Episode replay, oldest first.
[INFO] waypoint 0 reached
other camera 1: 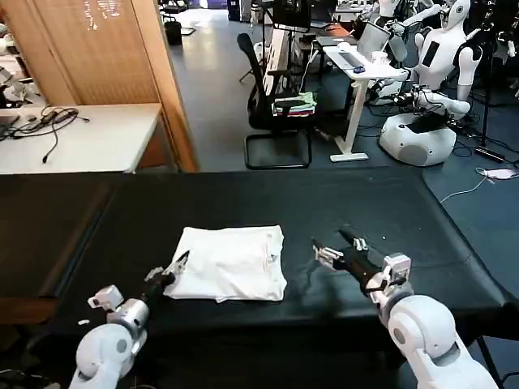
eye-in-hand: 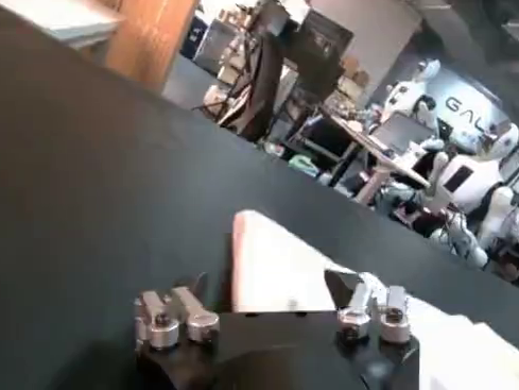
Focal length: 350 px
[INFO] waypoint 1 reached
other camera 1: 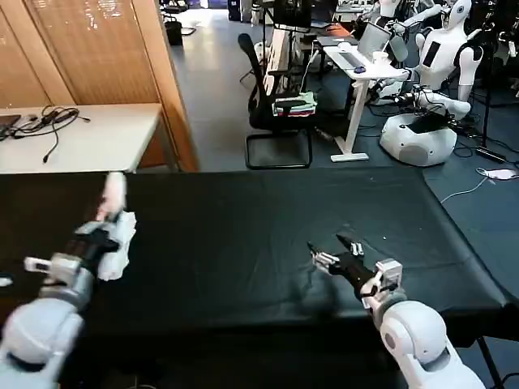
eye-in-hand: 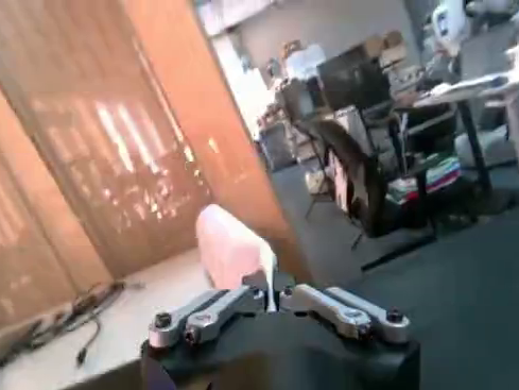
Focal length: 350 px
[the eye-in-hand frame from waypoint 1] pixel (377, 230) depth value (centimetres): 177.3
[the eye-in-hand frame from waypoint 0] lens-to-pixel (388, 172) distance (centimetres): 184.6
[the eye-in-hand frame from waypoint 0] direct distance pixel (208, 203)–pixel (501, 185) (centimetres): 207.7
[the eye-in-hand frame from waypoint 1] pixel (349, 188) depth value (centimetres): 204.3
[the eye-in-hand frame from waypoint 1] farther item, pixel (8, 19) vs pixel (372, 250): pixel (372, 250)
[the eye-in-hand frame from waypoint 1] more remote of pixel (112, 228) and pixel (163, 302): pixel (112, 228)
